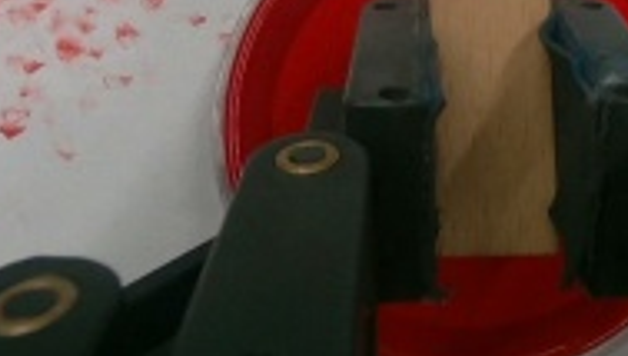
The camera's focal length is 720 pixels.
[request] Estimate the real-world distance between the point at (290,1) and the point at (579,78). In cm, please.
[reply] 4.9
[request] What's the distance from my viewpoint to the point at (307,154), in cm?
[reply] 8.0
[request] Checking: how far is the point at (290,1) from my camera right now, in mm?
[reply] 113
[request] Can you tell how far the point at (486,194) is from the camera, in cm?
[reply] 9.8
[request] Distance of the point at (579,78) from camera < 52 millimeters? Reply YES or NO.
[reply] NO
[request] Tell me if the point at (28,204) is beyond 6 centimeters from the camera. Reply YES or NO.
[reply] YES
